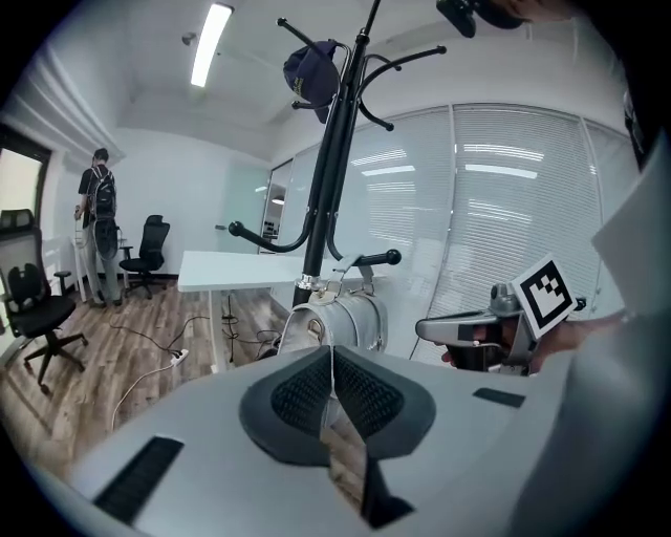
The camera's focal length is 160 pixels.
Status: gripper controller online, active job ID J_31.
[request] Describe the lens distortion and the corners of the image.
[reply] Fisheye distortion with dark corners
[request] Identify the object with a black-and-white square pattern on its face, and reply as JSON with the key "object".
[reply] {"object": "fiducial marker"}
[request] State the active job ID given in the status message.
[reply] J_31
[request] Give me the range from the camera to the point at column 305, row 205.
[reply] 1.94 meters or so.
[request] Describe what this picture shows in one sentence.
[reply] A wide-angle view from a gripper shows an office with a coat rack, a white handbag, a white table, black chairs and a person wearing a backpack standing in the background.
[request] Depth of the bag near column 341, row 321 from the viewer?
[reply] It's 0.19 meters away.
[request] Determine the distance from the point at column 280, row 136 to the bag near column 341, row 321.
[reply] 3.78 meters
